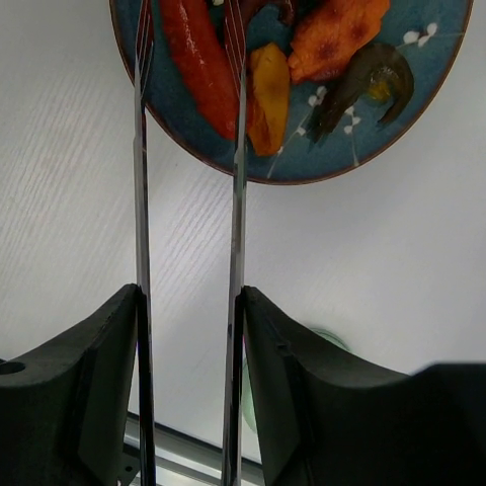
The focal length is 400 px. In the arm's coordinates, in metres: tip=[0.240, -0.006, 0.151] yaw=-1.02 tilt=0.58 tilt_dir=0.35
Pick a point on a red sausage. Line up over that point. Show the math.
Red sausage: at (199, 58)
Where the gripper would land: (169, 214)
Error right in the picture ≈ 0.015 m
Error up in the picture ≈ 0.099 m
Picture right, in the arm's axes = (cos(yaw), sin(yaw)) = (cos(-1.02), sin(-1.02)) = (0.523, -0.852)
Picture up, in the arm's axes = (-sin(yaw), cos(yaw)) = (0.852, 0.523)
Move = error right × picture right + error up × picture up = 0.015 × (0.523, -0.852) + 0.099 × (0.852, 0.523) = (0.092, 0.039) m
New position = tip + move = (0.240, -0.006) + (0.092, 0.039) = (0.332, 0.033) m
Distance to move = √(0.092² + 0.039²) = 0.100 m
Lined up to begin with (within 0.02 m)? 0.100 ≥ 0.02, so no
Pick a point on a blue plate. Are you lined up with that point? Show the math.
Blue plate: at (426, 29)
Where the gripper would land: (169, 214)
Error right in the picture ≈ 0.161 m
Error up in the picture ≈ 0.122 m
Picture right, in the arm's axes = (cos(yaw), sin(yaw)) = (cos(-1.02), sin(-1.02)) = (0.523, -0.852)
Picture up, in the arm's axes = (-sin(yaw), cos(yaw)) = (0.852, 0.523)
Move = error right × picture right + error up × picture up = 0.161 × (0.523, -0.852) + 0.122 × (0.852, 0.523) = (0.188, -0.073) m
New position = tip + move = (0.240, -0.006) + (0.188, -0.073) = (0.428, -0.079) m
Distance to move = √(0.188² + (-0.073)²) = 0.202 m
Lined up (within 0.02 m)? 0.202 ≥ 0.02, so no
